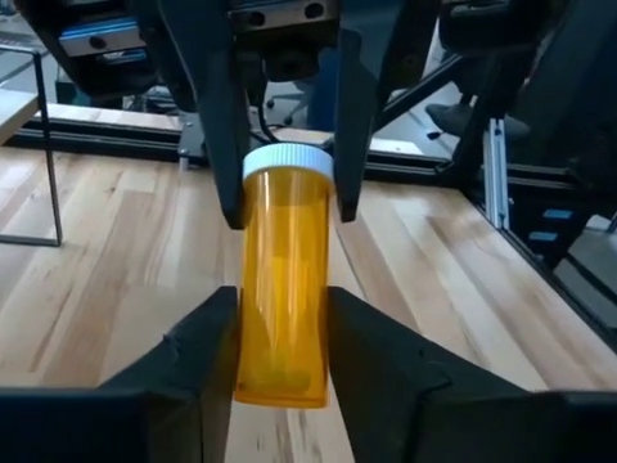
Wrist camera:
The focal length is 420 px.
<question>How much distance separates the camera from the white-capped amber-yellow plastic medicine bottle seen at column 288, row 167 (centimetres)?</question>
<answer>Estimated at 10.5 cm.</answer>
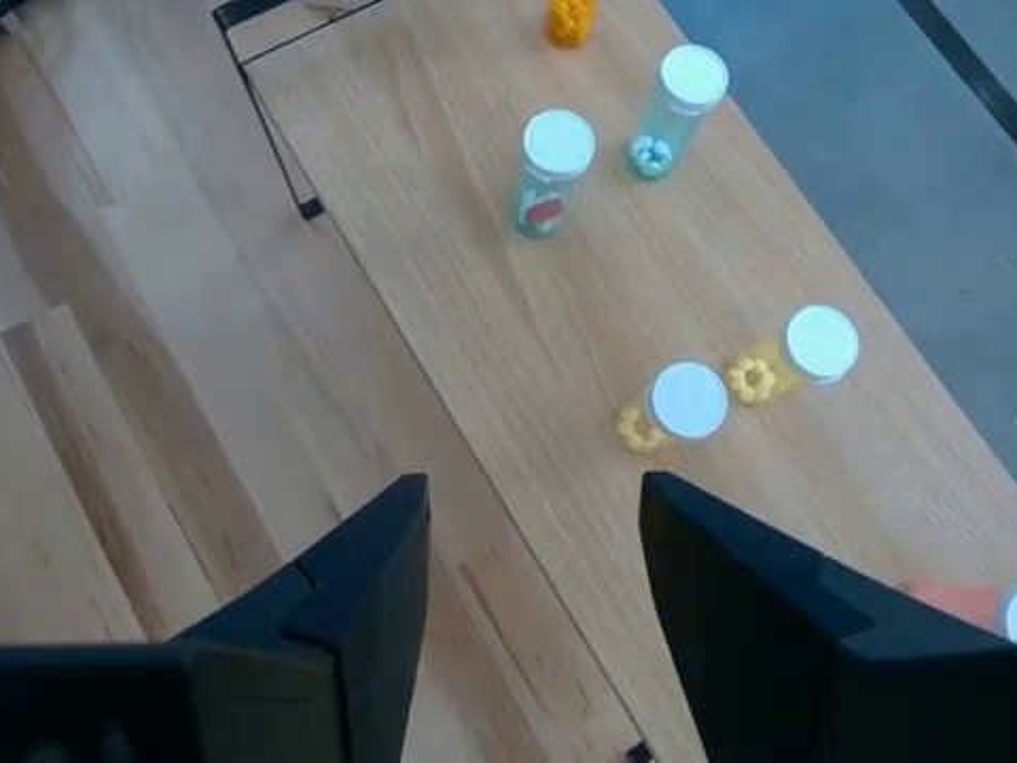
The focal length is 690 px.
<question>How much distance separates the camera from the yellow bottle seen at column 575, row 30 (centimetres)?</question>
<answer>Estimated at 32.2 cm.</answer>
